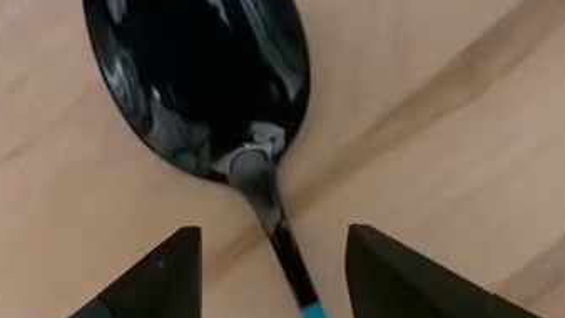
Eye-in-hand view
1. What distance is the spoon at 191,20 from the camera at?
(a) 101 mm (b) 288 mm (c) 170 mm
(a) 101 mm
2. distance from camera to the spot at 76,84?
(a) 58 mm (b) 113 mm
(b) 113 mm
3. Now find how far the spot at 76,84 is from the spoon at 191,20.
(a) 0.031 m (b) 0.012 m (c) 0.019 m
(a) 0.031 m
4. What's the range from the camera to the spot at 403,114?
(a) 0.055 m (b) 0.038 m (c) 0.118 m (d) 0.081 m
(c) 0.118 m
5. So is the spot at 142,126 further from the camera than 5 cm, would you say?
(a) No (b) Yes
(b) Yes
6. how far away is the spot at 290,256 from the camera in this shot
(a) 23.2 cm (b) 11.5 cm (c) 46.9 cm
(b) 11.5 cm
